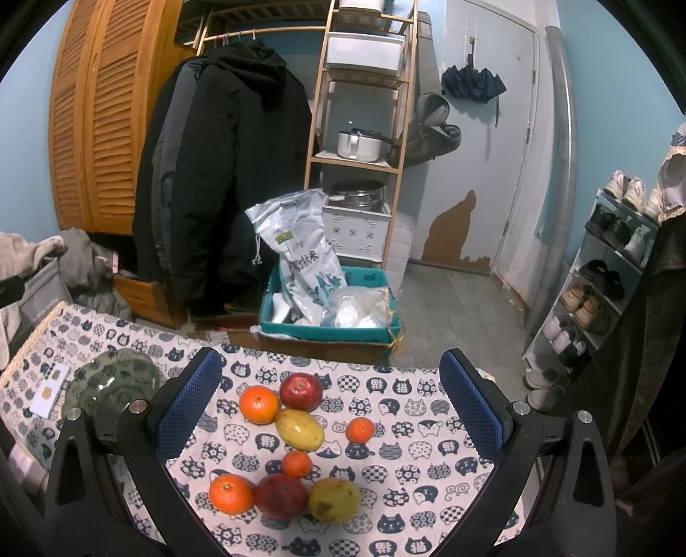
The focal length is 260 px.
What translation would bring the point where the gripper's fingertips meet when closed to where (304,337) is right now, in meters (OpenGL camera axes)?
(-0.068, -0.109, -0.498)

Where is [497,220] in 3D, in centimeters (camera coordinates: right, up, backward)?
(113.9, 39.4, -153.8)

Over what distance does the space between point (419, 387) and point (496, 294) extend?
4.735 feet

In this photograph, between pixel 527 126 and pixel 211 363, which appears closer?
pixel 211 363

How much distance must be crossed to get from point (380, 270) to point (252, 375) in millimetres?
533

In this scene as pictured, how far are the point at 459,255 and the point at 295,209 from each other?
143.3 cm

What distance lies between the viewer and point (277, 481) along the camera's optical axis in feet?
0.84

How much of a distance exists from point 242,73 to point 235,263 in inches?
22.25

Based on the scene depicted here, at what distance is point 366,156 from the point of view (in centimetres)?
78.2

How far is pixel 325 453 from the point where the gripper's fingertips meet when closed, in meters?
0.33

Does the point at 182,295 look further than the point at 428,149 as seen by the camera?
No

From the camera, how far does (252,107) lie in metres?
0.59

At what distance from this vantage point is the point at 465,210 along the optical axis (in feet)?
5.04

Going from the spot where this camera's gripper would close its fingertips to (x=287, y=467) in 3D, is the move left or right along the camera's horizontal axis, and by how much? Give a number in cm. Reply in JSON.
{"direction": "left", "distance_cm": 6.3}

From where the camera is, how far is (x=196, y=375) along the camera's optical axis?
8.3cm

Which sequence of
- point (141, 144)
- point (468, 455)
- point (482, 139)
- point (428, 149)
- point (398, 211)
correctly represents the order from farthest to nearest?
point (482, 139) → point (398, 211) → point (428, 149) → point (141, 144) → point (468, 455)

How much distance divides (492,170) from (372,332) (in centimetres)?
144.9

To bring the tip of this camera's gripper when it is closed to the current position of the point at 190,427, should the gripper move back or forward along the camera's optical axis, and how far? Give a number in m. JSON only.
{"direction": "back", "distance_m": 0.055}

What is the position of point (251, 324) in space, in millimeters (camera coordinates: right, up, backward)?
(-289, -168, -907)

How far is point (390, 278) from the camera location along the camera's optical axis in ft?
4.32

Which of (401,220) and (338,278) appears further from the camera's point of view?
(401,220)

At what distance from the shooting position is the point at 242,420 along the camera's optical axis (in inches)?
14.75

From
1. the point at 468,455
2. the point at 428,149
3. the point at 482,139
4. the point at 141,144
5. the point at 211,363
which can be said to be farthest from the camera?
the point at 482,139

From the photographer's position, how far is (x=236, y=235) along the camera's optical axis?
0.72 m

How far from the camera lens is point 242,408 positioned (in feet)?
1.19

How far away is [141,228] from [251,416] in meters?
0.65

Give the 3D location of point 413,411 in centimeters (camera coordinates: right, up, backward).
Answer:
(15.0, -24.7, -42.3)
